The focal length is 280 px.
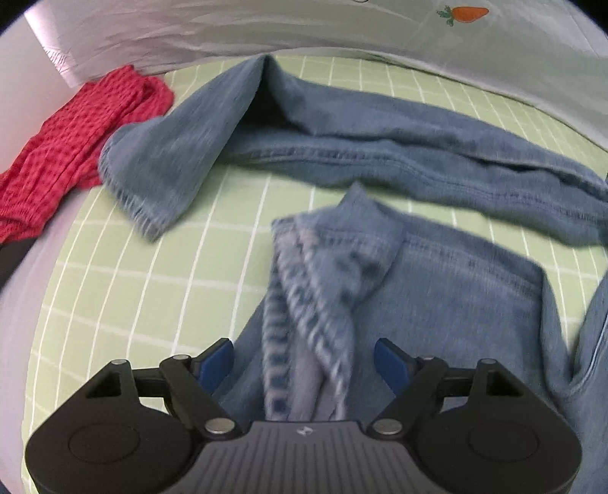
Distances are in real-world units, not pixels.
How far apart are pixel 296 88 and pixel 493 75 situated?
1.118 ft

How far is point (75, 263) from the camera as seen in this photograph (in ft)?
0.68

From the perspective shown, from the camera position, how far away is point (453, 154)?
22.8cm

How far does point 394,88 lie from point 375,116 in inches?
3.78

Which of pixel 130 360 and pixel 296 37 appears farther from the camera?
pixel 296 37

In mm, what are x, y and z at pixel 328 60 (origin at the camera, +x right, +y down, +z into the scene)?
(32, -300, 315)

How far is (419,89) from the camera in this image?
0.945 feet

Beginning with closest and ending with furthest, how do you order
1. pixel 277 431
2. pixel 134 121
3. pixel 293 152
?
pixel 277 431
pixel 293 152
pixel 134 121

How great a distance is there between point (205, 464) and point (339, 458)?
28mm

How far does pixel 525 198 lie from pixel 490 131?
0.268ft

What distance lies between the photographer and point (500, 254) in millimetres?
181

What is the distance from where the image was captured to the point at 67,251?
0.698 ft

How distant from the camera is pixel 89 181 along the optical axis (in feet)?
0.79

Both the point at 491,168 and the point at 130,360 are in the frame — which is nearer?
the point at 130,360

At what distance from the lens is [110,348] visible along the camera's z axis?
176 millimetres

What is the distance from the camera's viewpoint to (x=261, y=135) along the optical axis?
0.751 feet

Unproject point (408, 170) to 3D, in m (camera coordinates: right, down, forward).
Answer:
(0.082, -0.085, 0.208)

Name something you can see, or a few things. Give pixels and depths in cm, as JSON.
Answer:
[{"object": "red checked cloth", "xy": [76, 141], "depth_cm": 23.7}]
